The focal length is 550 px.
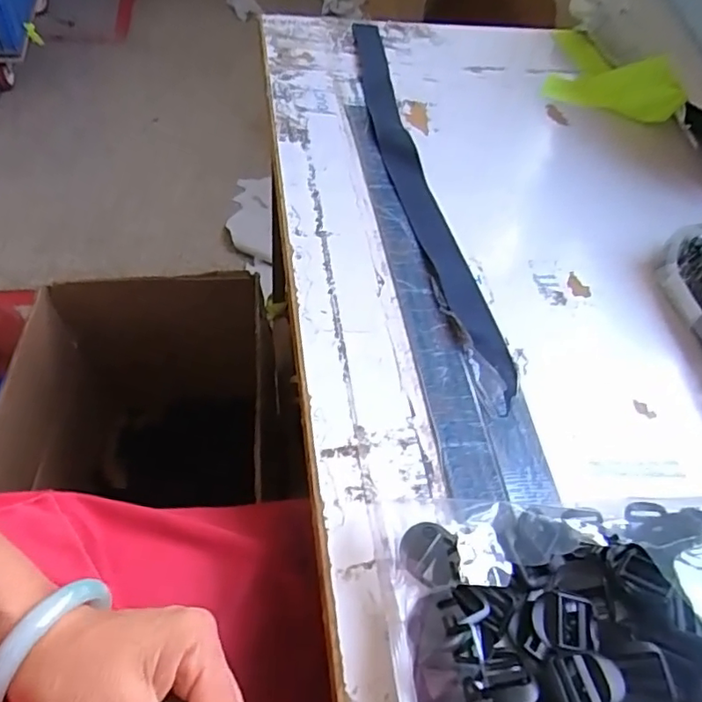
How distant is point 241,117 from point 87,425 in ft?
3.113

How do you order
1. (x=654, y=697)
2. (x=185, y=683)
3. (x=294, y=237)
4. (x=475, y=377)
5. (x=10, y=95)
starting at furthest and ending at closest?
(x=10, y=95) > (x=294, y=237) > (x=475, y=377) > (x=654, y=697) > (x=185, y=683)

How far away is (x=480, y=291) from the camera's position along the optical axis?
49.5 centimetres

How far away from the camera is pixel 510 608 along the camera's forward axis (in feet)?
1.046

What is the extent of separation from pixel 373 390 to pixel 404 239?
17.5 cm

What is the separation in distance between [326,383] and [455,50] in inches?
24.31

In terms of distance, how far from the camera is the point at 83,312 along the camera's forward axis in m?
0.948

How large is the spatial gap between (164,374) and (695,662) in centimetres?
97.2

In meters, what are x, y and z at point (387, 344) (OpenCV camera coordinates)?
(0.030, -0.005, 0.445)

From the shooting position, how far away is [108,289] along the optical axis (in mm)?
906

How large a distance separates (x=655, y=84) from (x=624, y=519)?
0.596m

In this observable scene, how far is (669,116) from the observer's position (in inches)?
27.61

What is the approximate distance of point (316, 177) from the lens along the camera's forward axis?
0.569 m

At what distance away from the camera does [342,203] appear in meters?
0.547

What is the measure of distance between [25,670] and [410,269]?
0.390 metres

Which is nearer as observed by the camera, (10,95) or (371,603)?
(371,603)

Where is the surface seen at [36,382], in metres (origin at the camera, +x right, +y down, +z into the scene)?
(-0.597, 0.059, 1.043)

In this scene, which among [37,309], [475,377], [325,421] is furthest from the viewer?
[37,309]

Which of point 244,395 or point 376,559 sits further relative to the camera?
point 244,395

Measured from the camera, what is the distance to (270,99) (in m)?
0.645

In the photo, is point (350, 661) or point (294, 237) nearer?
point (350, 661)

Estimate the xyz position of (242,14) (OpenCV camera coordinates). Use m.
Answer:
(-0.445, -1.379, 2.254)

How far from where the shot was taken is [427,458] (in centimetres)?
38.8
